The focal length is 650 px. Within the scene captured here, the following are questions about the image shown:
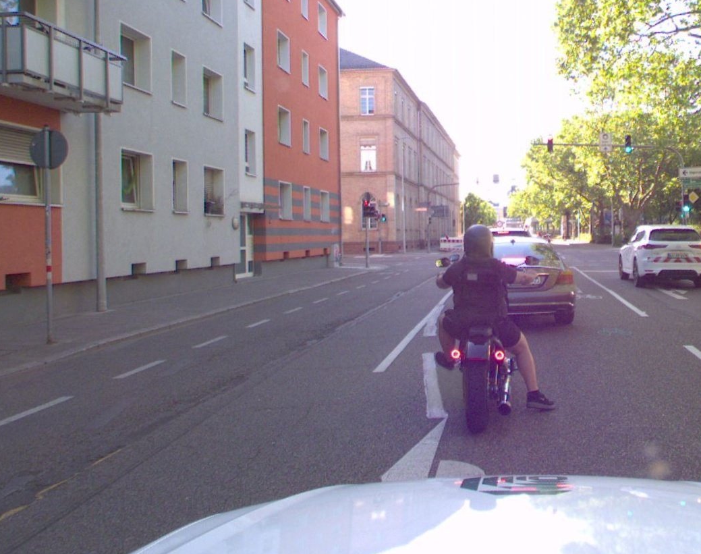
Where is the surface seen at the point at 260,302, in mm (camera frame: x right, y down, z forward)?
(-1955, 571, 16865)

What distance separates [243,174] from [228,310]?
25.3 feet

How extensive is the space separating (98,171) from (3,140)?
1955 mm

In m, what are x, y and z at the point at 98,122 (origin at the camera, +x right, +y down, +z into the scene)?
(-4.80, -3.13, 14.55)

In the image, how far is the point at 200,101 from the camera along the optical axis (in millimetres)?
18985

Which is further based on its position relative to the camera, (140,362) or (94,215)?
(94,215)

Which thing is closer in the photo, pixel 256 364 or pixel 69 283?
pixel 256 364

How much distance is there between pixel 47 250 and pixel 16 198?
1030mm

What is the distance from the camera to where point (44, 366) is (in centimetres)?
975

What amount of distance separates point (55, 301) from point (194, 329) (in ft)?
10.7

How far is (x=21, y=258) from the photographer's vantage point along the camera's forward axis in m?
13.0

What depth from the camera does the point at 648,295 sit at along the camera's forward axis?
45.9 feet

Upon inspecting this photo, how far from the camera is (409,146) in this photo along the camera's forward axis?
5560cm

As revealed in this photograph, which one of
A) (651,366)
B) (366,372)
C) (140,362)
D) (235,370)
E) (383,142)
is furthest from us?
(383,142)

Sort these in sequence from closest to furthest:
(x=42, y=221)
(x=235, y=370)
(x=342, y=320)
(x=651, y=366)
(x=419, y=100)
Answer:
(x=651, y=366) < (x=235, y=370) < (x=342, y=320) < (x=42, y=221) < (x=419, y=100)

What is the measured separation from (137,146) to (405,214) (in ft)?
129

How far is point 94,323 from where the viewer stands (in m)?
13.1

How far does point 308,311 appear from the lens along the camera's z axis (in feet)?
46.6

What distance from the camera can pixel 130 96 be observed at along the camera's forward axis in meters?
15.9

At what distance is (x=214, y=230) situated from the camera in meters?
19.9

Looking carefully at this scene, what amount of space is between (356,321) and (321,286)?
9576mm

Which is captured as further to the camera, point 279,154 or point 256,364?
point 279,154

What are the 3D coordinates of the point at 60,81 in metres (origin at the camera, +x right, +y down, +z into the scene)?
(-4.54, -3.22, 11.99)
